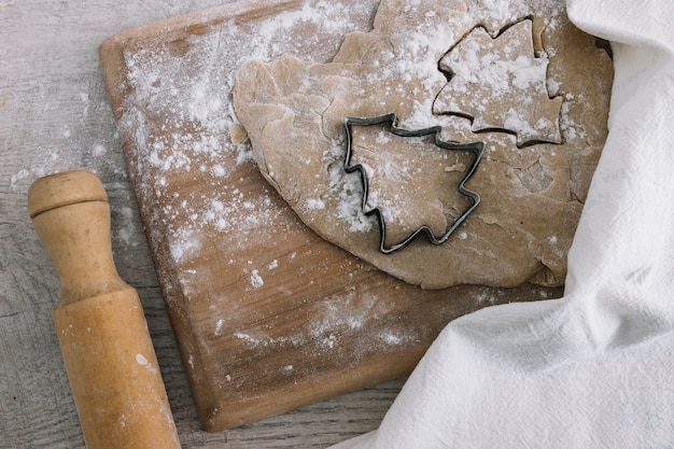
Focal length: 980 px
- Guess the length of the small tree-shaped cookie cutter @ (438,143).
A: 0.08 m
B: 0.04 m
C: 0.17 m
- A
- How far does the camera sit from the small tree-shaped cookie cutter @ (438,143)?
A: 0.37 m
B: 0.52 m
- B
